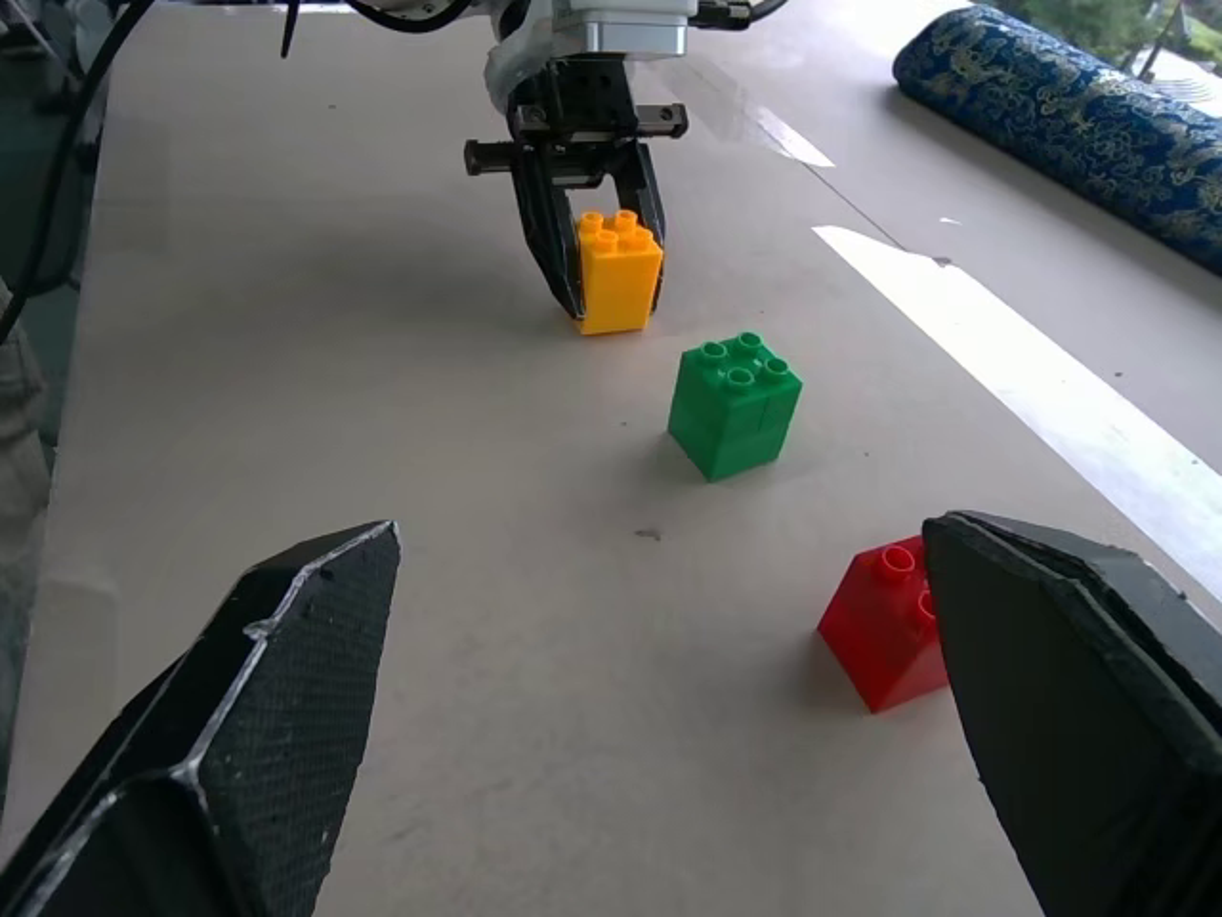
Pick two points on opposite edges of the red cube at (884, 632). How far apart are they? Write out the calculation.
True span ≈ 4.2 cm
Opposite edges: (859, 552), (906, 702)
Span in pixels = √((906 − 859)² + (702 − 552)²) = 157 px
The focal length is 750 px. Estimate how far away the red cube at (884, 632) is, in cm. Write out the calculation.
Depth = focal length × true span ÷ span in pixels = 750 × 4.2 ÷ 157 = 20.1 cm
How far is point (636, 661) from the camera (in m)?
0.21
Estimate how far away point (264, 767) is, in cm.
6.4
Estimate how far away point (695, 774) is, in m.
0.19
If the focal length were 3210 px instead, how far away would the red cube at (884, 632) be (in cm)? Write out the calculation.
Depth = focal length × true span ÷ span in pixels = 3210 × 4.2 ÷ 157 = 85.9 cm
